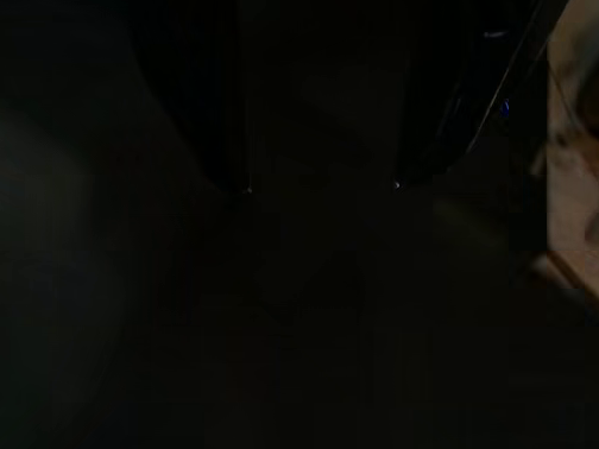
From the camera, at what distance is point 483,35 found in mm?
69

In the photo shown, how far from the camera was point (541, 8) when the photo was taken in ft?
0.210

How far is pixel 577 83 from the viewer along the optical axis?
0.907 m

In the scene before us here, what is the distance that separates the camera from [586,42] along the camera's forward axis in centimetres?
88.1
